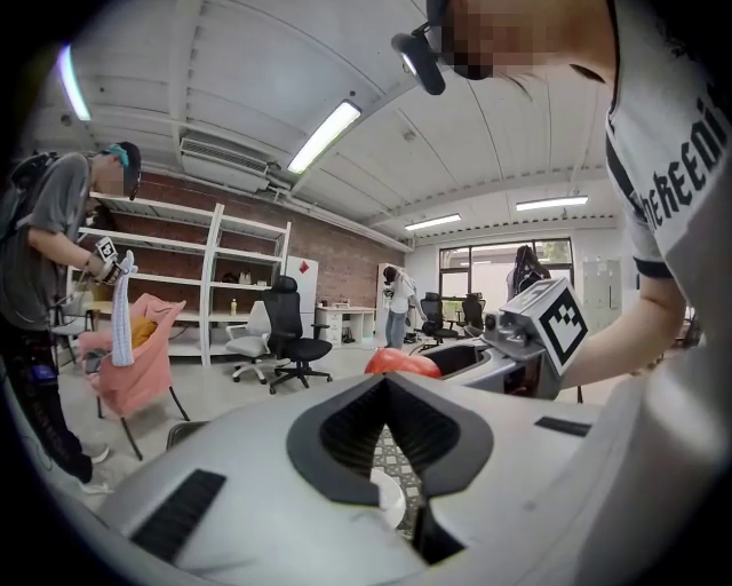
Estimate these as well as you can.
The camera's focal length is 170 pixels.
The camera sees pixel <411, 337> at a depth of 3.37 metres.
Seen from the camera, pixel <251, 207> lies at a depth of 2.06 metres.
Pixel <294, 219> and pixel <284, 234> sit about 0.72 metres from each other.
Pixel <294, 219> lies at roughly 2.58 metres from the camera.
